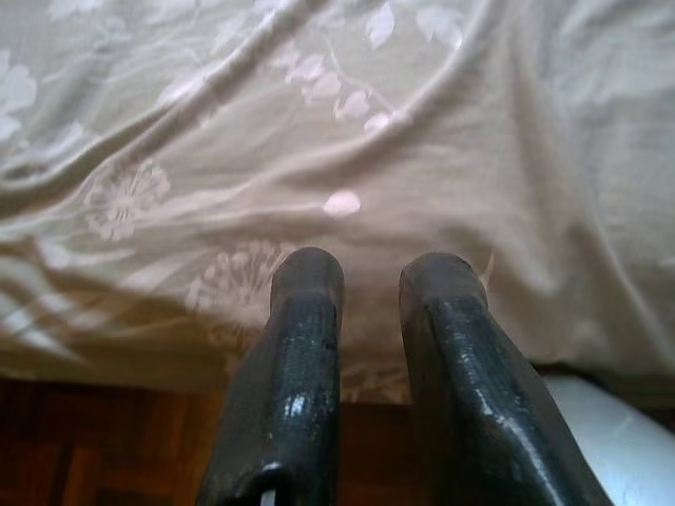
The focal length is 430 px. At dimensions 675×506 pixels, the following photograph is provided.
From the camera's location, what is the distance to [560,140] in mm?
252

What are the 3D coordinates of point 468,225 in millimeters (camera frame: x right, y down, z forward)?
(76, -17, 249)

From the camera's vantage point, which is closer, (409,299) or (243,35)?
(409,299)

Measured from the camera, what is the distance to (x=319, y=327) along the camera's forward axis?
0.222 ft

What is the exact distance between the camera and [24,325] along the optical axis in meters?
0.290

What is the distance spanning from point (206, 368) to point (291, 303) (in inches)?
10.44

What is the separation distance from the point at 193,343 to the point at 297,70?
0.201m

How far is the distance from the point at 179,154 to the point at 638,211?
0.285 m

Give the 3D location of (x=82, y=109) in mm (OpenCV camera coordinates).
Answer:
(-188, -106, 310)

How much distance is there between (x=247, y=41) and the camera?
1.008 feet

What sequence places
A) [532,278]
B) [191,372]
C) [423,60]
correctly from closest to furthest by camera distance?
1. [532,278]
2. [423,60]
3. [191,372]

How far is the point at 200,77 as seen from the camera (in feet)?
0.997

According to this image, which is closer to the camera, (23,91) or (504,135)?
(504,135)

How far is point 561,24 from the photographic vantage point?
27.3 centimetres

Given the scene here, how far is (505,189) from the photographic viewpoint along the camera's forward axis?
0.250 m

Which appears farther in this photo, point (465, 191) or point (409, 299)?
point (465, 191)

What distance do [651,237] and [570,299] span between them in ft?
0.183

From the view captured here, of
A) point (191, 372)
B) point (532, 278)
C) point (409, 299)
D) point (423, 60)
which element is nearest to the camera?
point (409, 299)

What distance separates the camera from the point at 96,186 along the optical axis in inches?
11.49

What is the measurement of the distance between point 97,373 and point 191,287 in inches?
4.60

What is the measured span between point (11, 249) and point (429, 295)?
1.056 ft

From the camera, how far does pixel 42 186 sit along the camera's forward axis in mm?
295

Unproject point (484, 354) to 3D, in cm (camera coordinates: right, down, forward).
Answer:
(2.1, 1.5, 6.1)
